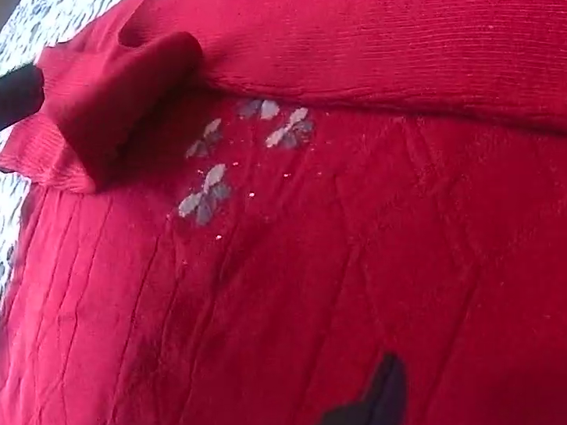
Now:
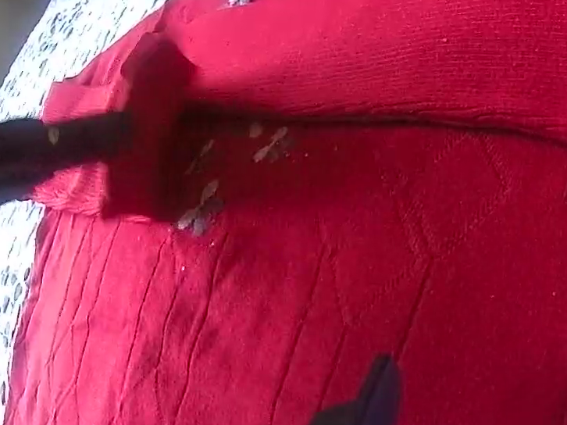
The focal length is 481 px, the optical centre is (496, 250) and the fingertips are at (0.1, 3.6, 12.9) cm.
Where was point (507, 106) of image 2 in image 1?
[562, 107]
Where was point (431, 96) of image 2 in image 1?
[477, 88]
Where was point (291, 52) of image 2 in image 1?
[311, 27]
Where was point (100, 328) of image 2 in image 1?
[90, 321]
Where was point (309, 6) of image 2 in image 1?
out of view
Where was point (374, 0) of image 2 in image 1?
out of view
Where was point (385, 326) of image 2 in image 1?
[424, 341]
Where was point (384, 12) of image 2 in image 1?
out of view
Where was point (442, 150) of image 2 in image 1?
[488, 149]
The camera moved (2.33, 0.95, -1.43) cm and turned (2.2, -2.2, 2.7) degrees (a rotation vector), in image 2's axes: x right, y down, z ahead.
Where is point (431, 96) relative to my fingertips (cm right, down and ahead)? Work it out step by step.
In image 1: (477, 88)
Lens distortion: small
With the camera's turn undone = (477, 88) rotated by (-2.2, 2.2, -2.7) degrees = (489, 109)
Shift in x = 489 - 431 = 58 px
Pixels from centre = 489 - 496 = -7 px
Depth = (focal length * move right - pixels from centre * move ahead) / shift = (481 * 2.33 - (-7) * (-1.43)) / 58 = (1120.73 - 10.01) / 58 = 1110.72 / 58 = 19.2 cm
Right of the camera: about -2.7 cm
Down from the camera: about -6.4 cm
Offset = (right, down, depth) - fingertips = (-2.7, -6.4, 19.2) - (0.1, 3.6, 12.9) = (-2.8, -10.0, 6.3) cm
Between the fingers? no
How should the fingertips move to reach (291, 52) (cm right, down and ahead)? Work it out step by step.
In image 1: (311, 27)
Lens distortion: too large to triangulate
Depth by eye: about 22.8 cm
Right of the camera: about -11.1 cm
Down from the camera: about -10.7 cm
Offset = (right, down, depth) - fingertips = (-11.1, -10.7, 22.8) - (0.1, 3.6, 12.9) = (-11.2, -14.3, 9.9) cm
Between the fingers? no
